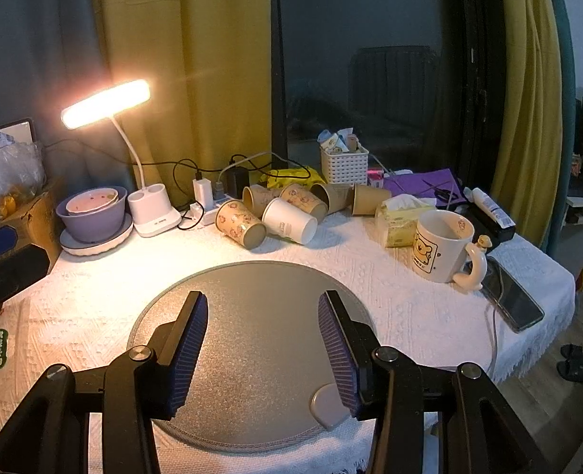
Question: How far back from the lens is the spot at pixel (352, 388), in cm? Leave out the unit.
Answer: 7.5

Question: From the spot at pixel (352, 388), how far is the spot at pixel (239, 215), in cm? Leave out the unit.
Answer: 46.3

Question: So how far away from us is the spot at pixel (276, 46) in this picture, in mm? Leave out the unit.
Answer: 601

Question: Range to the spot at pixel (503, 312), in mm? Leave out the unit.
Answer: 341

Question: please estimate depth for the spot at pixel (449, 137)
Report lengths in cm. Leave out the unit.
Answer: 108.9

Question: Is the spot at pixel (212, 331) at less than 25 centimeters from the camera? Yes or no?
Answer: No

